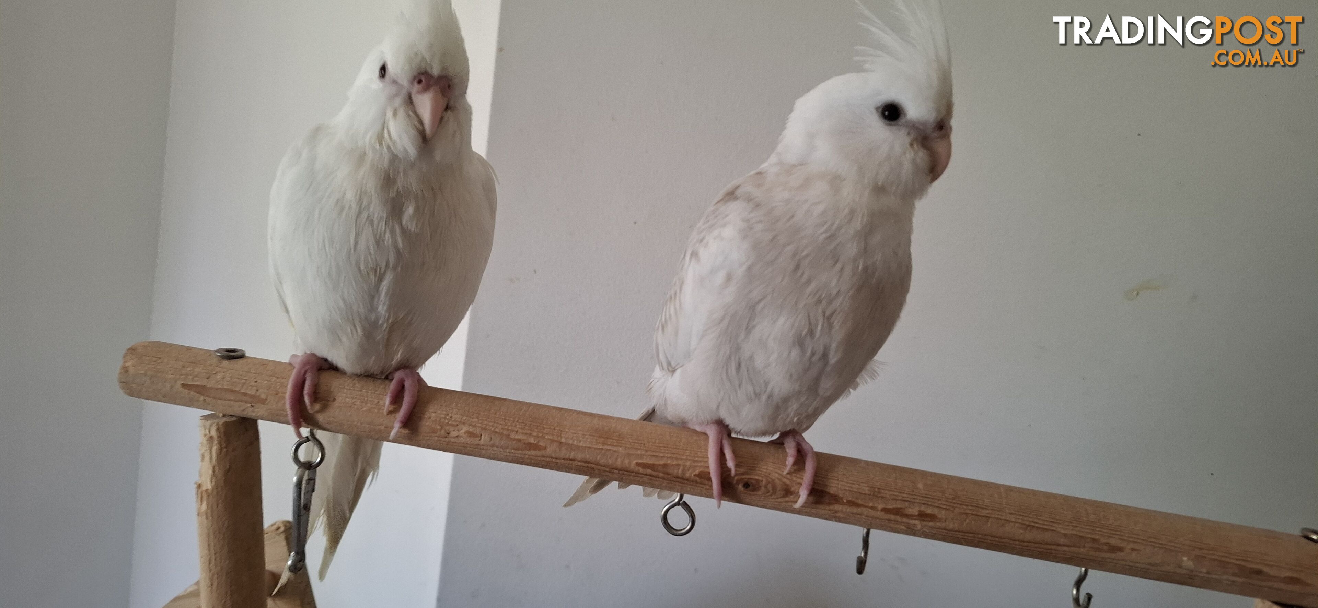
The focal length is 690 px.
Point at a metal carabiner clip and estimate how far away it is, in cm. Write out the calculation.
Position in the image: (303, 498)
Endpoints: (296, 573), (311, 429)
Span in pixels = √((311 - 296)² + (573 - 429)²) = 145 px
Actual span ≈ 4.5 cm
Depth = focal length · actual span / span in pixels = 690 · 4.5 / 145 = 21.4 cm
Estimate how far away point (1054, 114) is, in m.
0.317
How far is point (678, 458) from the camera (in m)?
0.222
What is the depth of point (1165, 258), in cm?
31.6
